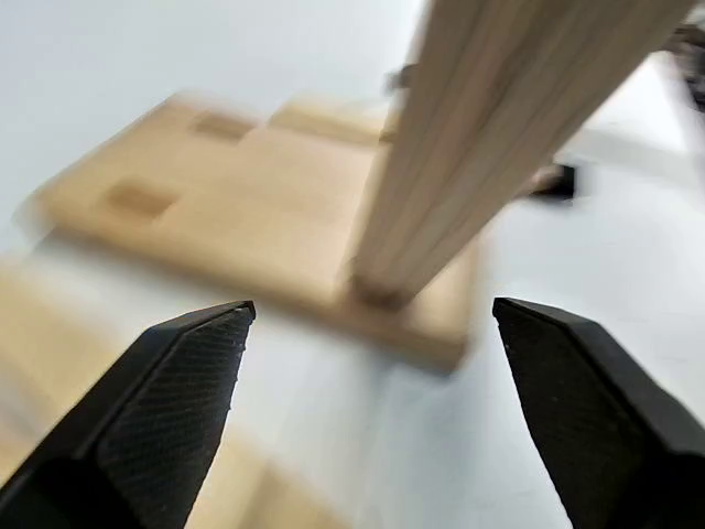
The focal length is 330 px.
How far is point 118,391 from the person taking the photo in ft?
0.177

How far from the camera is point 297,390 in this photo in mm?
142

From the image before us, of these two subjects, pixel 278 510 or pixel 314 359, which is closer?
pixel 278 510

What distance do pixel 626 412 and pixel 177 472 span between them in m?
0.079

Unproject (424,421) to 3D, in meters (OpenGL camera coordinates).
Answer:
(0.025, -0.057, -0.142)

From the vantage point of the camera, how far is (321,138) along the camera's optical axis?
23.5cm

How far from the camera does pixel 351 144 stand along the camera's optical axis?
0.770 feet

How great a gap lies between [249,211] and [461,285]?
0.119m

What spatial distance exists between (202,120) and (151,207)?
0.088 meters

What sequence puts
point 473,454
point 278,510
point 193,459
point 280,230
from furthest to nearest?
point 280,230, point 473,454, point 278,510, point 193,459

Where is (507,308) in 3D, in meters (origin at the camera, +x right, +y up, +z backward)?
(0.038, -0.006, -0.089)

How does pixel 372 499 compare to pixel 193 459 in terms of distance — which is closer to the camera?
pixel 193 459

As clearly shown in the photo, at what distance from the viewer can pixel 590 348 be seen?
0.062 m

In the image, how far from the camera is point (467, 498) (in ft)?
0.423

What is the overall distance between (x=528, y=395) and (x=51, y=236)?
0.764ft

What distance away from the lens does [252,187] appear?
0.194 meters

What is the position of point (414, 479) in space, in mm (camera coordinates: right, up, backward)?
(19, -74, -129)

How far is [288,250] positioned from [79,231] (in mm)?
107

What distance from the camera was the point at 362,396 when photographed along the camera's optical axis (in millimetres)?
144

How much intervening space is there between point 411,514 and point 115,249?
0.597ft

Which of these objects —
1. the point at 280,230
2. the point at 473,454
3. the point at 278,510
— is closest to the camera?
the point at 278,510

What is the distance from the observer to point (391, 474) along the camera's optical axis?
0.129m
